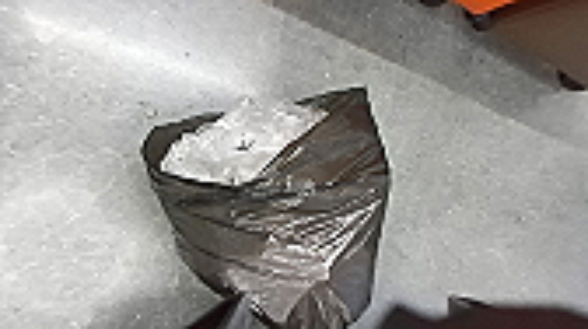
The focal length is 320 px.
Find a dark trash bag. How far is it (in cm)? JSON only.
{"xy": [278, 232], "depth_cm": 34.7}
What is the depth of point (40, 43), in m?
0.43
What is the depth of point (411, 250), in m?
0.75
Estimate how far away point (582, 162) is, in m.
1.07
